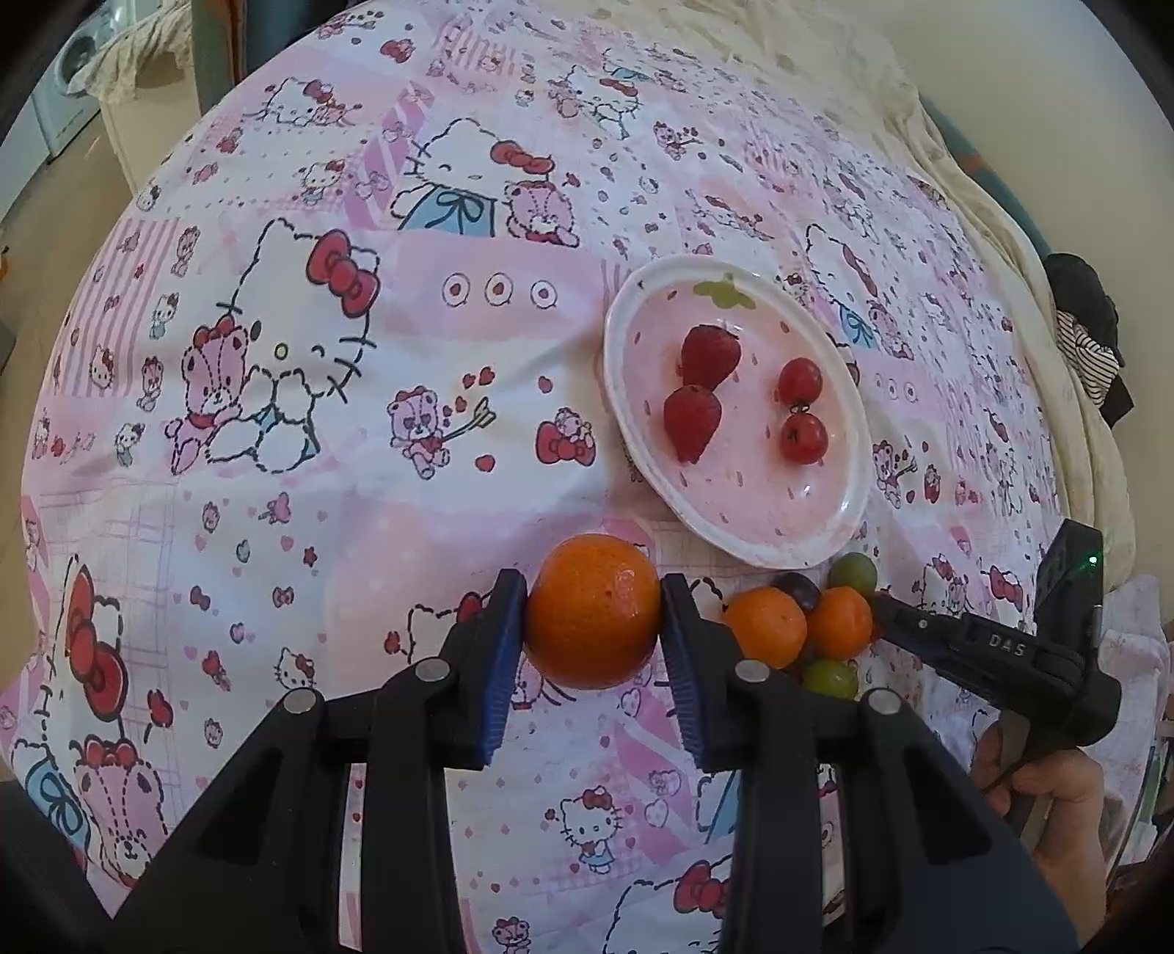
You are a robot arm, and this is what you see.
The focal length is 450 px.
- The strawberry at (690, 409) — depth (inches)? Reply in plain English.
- 8.8 in or so.
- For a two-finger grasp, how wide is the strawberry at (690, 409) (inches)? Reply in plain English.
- roughly 1.1 in
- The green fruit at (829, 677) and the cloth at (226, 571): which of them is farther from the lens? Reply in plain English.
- I'd go with the green fruit.
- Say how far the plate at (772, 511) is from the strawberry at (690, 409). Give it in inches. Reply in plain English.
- 3.2 in or so.
